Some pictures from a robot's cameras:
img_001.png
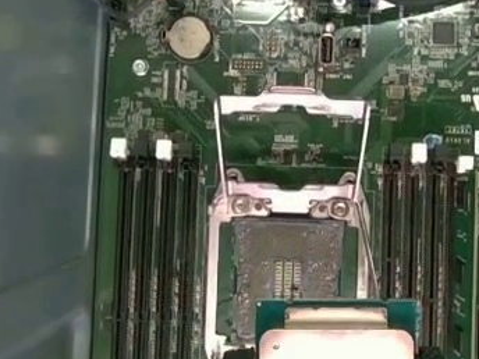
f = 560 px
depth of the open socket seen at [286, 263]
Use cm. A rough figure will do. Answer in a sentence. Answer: The open socket seen at [286, 263] sits about 26 centimeters away.
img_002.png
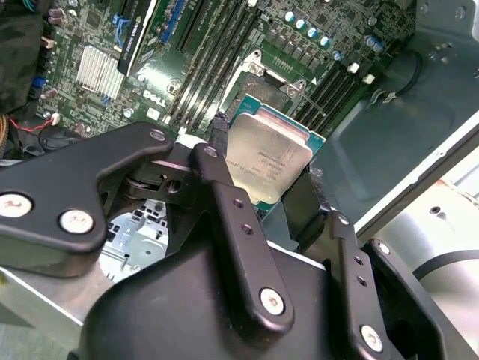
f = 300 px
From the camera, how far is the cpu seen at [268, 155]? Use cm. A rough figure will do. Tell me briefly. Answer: Roughly 15 centimeters from the viewpoint.
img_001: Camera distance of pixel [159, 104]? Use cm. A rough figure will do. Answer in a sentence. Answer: Pixel [159, 104] sits about 27 centimeters away.
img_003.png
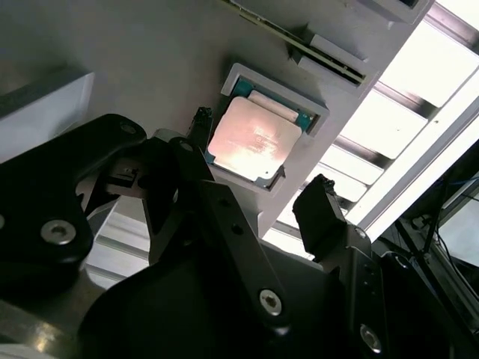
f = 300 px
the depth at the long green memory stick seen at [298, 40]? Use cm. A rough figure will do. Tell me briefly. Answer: Roughly 13 centimeters from the viewpoint.
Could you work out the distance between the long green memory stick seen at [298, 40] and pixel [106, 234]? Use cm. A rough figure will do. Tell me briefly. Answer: Estimated: 20 centimeters.
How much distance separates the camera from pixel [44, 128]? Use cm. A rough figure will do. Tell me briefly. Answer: Roughly 14 centimeters.
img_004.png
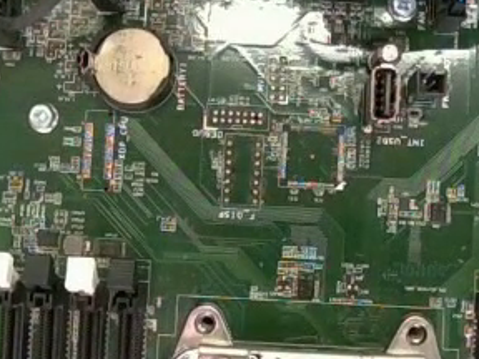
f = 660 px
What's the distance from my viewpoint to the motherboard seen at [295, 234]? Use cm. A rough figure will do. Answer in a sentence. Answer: I'd say 17 centimeters.
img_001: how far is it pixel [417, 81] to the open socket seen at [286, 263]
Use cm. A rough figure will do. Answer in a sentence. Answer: It's about 11 centimeters.
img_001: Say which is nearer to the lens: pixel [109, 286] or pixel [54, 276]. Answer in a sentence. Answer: Pixel [54, 276] is in front.
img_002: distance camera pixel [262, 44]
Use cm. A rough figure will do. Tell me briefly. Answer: Estimated at 29 centimeters.
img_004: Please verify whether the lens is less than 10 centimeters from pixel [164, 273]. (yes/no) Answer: No
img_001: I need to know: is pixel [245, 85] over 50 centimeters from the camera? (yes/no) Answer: No
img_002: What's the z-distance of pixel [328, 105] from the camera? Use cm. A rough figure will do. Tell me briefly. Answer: Around 32 centimeters.
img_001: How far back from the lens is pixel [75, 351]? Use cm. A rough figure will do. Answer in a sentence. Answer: The camera is 27 centimeters from pixel [75, 351].
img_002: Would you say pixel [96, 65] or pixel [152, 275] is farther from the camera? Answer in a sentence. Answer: The more distant is pixel [96, 65].
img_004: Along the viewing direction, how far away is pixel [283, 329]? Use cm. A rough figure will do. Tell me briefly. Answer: Looks like 17 centimeters.
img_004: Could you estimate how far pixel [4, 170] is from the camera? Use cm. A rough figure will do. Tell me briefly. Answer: Around 18 centimeters.
